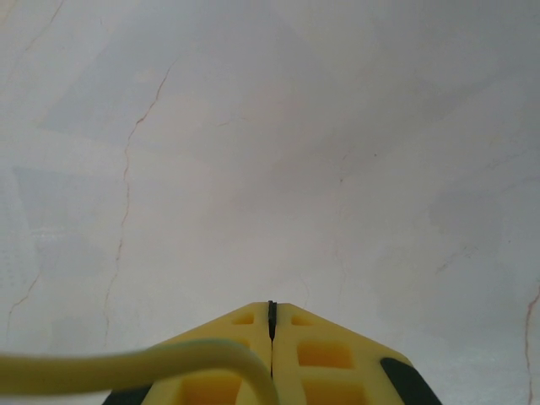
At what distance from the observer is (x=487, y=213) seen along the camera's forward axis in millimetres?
141

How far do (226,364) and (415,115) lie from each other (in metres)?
0.14

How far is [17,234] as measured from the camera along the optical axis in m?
0.34

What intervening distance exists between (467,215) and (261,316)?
11.1 centimetres

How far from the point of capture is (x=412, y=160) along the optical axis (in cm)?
15.7

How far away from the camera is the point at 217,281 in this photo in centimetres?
21.0

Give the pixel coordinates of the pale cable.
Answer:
(126,367)

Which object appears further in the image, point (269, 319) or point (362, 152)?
point (362, 152)

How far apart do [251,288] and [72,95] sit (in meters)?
0.24

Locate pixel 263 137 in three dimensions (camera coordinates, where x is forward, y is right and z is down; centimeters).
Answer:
(19.7, -0.3, -3.8)

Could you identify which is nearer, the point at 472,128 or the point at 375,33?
the point at 472,128

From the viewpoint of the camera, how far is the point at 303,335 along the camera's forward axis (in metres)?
0.07

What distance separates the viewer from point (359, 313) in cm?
16.6

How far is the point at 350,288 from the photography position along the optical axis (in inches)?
6.65

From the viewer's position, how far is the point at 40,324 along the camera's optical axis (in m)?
0.31

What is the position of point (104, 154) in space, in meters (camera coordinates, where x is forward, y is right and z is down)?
(0.271, -0.135, -0.039)

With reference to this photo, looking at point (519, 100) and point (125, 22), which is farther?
point (125, 22)

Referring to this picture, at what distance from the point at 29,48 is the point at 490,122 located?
0.41 metres
